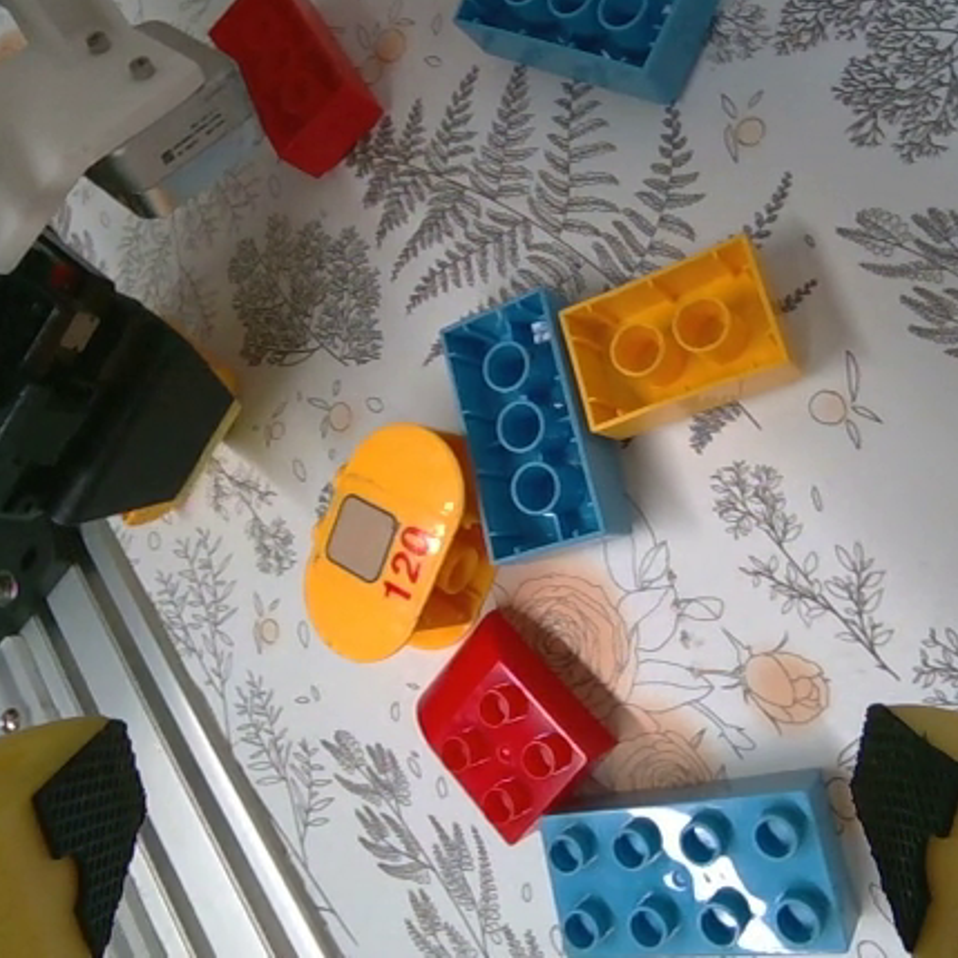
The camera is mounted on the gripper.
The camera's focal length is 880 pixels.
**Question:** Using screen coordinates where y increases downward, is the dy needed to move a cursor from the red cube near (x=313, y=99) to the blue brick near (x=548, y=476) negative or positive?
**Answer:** positive

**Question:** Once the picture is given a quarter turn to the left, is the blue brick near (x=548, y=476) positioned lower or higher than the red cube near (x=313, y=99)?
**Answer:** higher

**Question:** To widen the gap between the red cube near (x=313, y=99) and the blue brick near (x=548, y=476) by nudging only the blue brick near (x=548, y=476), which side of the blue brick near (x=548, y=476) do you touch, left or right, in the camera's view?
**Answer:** left

